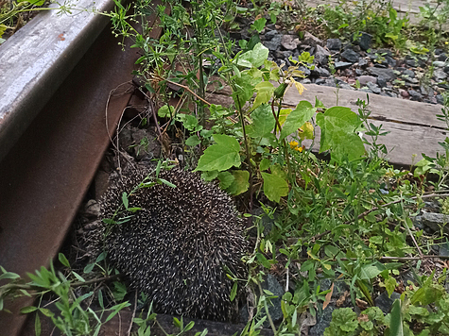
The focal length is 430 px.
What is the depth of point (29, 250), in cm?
56.4
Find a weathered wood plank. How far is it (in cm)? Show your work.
Position in the image: (374, 107)
Endpoints: (287, 92), (444, 124)
Span in the image = √((444 − 287)² + (124 − 92)²) = 160 px
True span ≈ 34.1 cm
Distance from the camera = focal length × true span ÷ span in the image = 430 × 34.1 ÷ 160 = 91.6 cm
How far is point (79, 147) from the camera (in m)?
0.657
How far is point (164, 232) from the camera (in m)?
0.596
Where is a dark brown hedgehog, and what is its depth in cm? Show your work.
Position in the image: (176, 243)
Endpoints: (117, 181), (234, 317)
Span in the image = √((234 − 117)² + (317 − 181)²) = 179 px
True span ≈ 25.0 cm
Distance from the camera = focal length × true span ÷ span in the image = 430 × 25.0 ÷ 179 = 60.1 cm
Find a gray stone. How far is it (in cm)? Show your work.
Position in the image: (382, 73)
Endpoints: (367, 69), (395, 76)
Span in the image = √((395 − 367)² + (76 − 69)²) = 29 px
True span ≈ 7.2 cm
Distance from the camera = focal length × true span ÷ span in the image = 430 × 7.2 ÷ 29 = 106.8 cm
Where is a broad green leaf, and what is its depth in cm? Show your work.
Position in the image: (340, 133)
Endpoints: (329, 109), (352, 159)
Span in the image = √((352 − 329)² + (159 − 109)²) = 55 px
True span ≈ 7.9 cm
Distance from the camera = focal length × true span ÷ span in the image = 430 × 7.9 ÷ 55 = 61.8 cm
